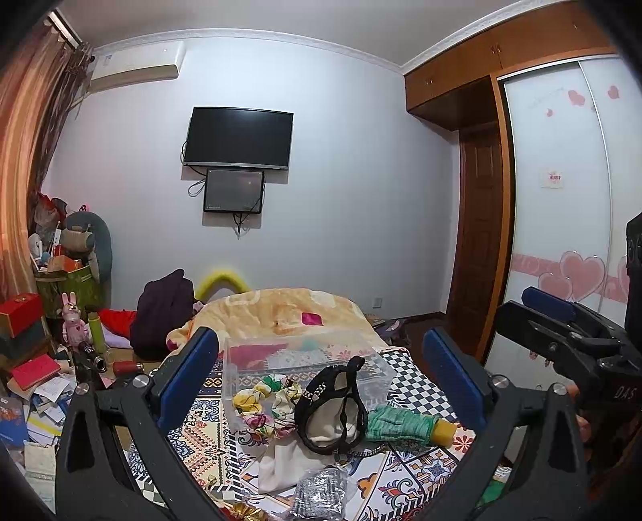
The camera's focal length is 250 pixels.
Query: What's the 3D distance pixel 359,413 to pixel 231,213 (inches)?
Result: Roughly 61.6 inches
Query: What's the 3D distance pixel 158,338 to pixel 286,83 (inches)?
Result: Roughly 73.6 inches
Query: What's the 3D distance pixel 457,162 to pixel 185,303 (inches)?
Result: Roughly 104.0 inches
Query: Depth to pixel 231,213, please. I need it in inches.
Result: Roughly 62.6 inches
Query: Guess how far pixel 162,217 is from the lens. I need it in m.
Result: Roughly 1.427 meters
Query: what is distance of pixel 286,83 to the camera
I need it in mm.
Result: Roughly 1539 millimeters
